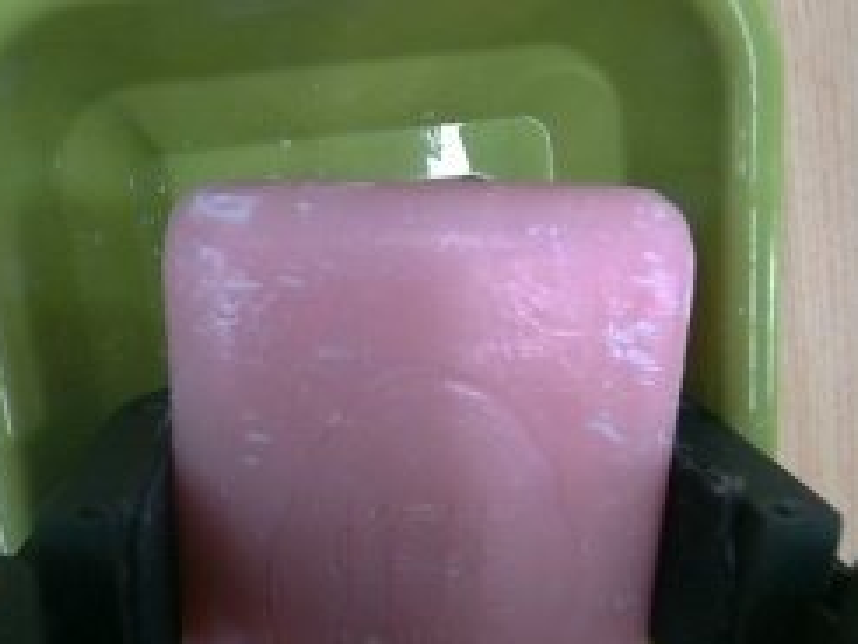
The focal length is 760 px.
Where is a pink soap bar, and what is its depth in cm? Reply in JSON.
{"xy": [429, 327], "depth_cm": 6.4}
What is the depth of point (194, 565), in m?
0.077
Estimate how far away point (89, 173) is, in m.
0.097
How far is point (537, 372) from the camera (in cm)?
6.6
